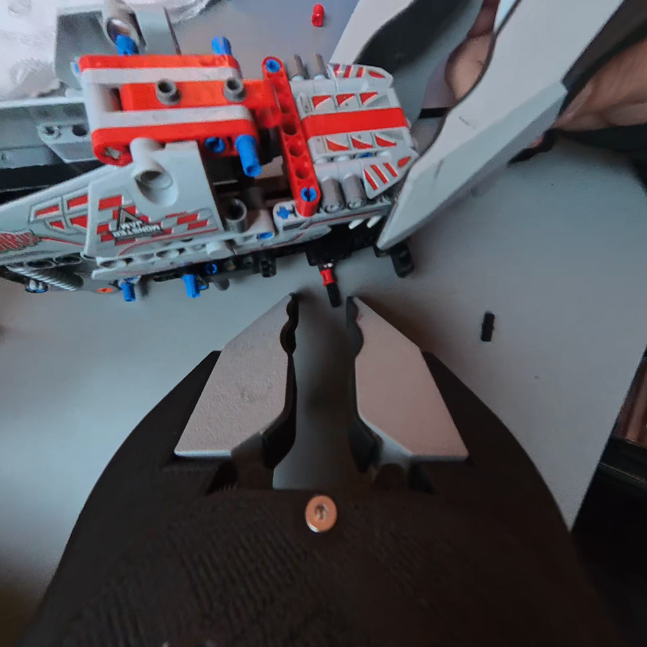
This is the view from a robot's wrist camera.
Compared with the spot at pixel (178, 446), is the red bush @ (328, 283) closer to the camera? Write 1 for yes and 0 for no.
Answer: 0
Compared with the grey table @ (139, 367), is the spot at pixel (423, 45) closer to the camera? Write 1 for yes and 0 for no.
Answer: 1
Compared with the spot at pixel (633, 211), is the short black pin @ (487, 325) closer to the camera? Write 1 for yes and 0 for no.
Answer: 1
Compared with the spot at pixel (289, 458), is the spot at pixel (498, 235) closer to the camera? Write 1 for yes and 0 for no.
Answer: 0
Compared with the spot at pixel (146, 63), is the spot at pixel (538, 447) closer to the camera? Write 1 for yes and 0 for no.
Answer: 0
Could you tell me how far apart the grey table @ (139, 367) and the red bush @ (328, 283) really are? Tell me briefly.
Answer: Just about 10.9 centimeters.
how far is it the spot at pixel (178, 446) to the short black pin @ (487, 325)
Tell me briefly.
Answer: About 16.3 centimeters.
